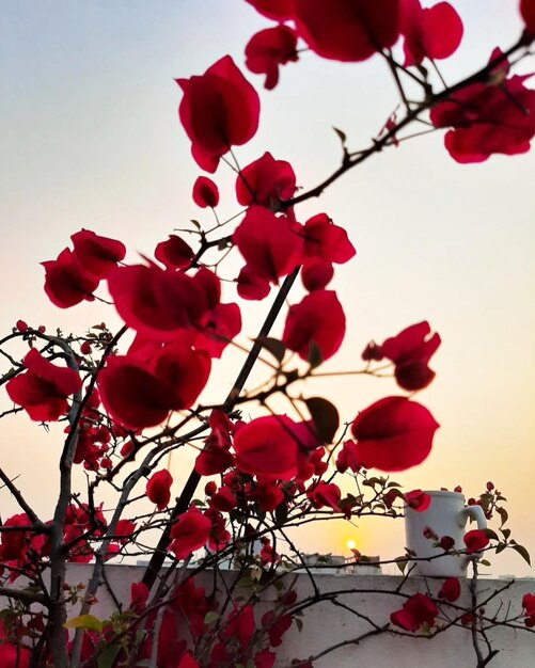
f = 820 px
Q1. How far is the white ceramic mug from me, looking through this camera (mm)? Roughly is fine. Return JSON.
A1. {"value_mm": 880}

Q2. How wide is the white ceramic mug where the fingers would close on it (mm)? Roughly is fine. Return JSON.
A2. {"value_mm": 65}

